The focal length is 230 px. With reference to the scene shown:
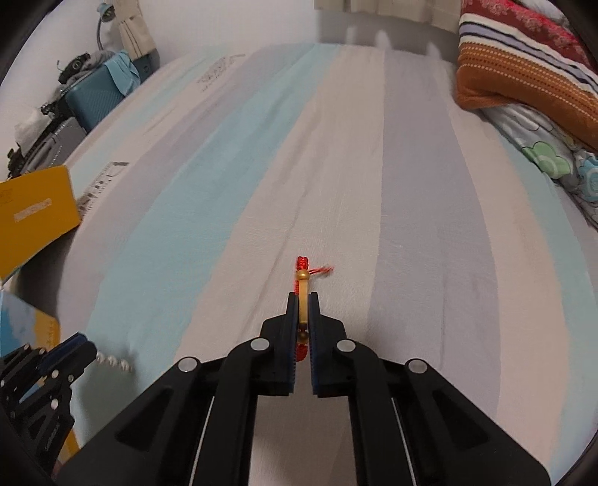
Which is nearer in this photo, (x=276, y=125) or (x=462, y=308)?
(x=462, y=308)

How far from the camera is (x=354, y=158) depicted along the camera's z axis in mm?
288

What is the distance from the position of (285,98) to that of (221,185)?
0.27 meters

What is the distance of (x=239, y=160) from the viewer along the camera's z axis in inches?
11.71

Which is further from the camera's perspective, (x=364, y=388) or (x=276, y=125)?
(x=276, y=125)

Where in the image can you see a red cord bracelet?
(301, 288)

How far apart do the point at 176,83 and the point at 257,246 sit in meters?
0.76

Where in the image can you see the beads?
(112, 362)

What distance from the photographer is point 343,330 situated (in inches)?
3.66

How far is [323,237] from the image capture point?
22.1 centimetres

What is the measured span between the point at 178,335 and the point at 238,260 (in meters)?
0.09

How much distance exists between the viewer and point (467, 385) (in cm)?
13.1

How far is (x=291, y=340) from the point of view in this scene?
0.09 metres

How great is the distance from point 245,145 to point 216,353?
28.2 centimetres

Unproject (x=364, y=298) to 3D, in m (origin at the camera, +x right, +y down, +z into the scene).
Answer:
(0.049, 0.046, 0.183)

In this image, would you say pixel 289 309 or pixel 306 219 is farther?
pixel 306 219

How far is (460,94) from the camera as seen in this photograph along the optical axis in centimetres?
36.6

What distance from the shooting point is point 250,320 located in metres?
0.18

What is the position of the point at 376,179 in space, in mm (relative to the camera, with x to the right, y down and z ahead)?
(88, -78, 265)
